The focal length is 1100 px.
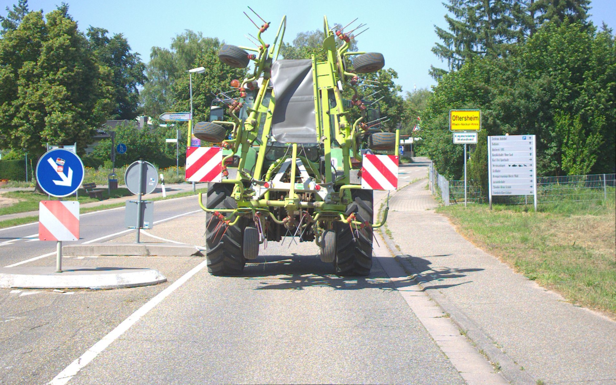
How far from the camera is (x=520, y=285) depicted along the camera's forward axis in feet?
45.3

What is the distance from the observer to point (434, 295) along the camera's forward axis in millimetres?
13459

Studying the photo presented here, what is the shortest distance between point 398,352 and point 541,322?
196 cm

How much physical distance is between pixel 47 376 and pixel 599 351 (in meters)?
4.36

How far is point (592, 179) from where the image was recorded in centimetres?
3880

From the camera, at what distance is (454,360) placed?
901cm

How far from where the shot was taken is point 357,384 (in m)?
8.00

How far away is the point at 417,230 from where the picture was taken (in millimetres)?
25959

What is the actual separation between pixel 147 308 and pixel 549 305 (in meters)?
4.35

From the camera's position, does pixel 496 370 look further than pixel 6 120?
No

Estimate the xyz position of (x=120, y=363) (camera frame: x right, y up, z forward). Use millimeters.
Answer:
(-1483, -1387, 8801)

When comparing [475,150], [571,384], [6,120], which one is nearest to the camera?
[571,384]

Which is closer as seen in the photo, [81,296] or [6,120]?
[81,296]

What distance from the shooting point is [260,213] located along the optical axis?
13072 mm

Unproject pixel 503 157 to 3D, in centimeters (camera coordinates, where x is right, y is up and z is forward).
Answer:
(593, 94, 3297)

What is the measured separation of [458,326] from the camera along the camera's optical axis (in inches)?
429

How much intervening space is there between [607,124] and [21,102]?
1296 inches

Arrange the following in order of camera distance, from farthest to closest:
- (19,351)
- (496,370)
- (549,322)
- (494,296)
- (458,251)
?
(458,251) > (494,296) > (549,322) > (19,351) > (496,370)

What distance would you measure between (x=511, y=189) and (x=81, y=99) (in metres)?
31.1

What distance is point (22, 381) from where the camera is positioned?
797 centimetres

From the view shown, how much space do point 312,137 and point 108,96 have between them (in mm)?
47257

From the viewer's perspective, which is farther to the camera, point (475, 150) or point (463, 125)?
point (475, 150)

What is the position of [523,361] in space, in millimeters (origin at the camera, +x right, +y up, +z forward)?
(1715, -1349, 8656)
